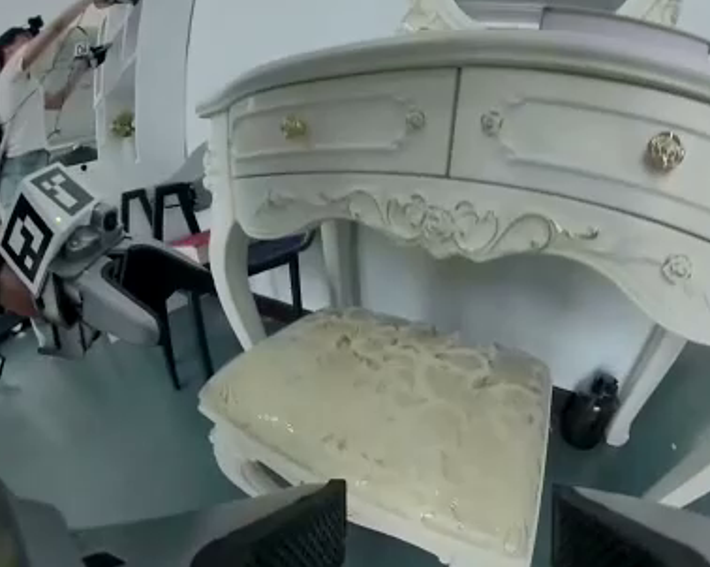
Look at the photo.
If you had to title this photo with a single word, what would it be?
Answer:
Vanity
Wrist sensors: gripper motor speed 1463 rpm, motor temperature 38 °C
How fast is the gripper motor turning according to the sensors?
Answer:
1463 rpm
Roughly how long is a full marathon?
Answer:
About 42.2 kilometres
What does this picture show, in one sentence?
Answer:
An ornate white dressing table with a cream padded stool stands in a room, with gripper fingers at the bottom of the view and a person in the background.
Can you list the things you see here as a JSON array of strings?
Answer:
["white dressing table", "cream padded stool", "gripper fingers", "black-and-white square markers", "person", "black seats", "white shelves", "dark object on the floor"]
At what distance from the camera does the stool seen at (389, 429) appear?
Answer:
~21.7 cm
